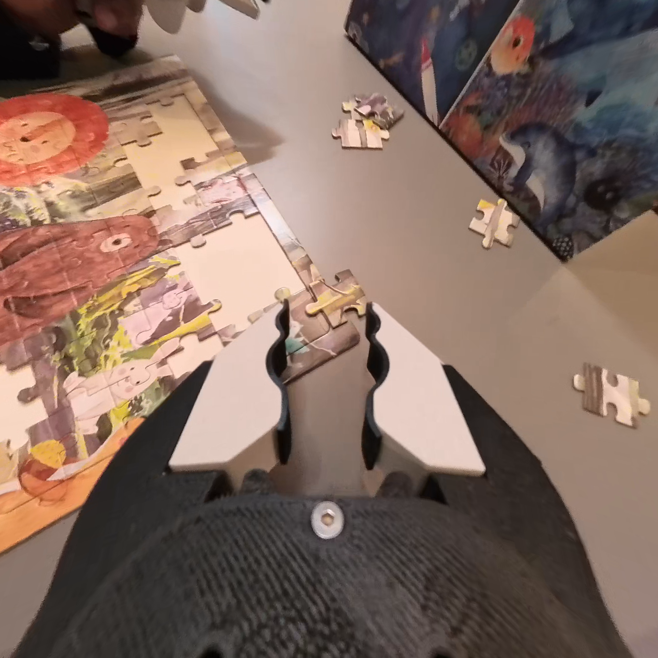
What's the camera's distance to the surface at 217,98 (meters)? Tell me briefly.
The surface at 217,98 is at a depth of 0.232 meters.
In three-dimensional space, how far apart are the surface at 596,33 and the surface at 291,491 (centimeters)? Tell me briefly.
The straight-line distance between the surface at 596,33 and the surface at 291,491 is 30.6 centimeters.
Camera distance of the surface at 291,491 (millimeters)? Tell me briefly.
Measured from the camera, the surface at 291,491 is 144 millimeters away.
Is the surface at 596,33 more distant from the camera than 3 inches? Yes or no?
yes
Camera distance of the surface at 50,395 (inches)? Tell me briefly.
In camera coordinates, the surface at 50,395 has a depth of 5.8 inches.
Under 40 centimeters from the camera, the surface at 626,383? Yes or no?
yes
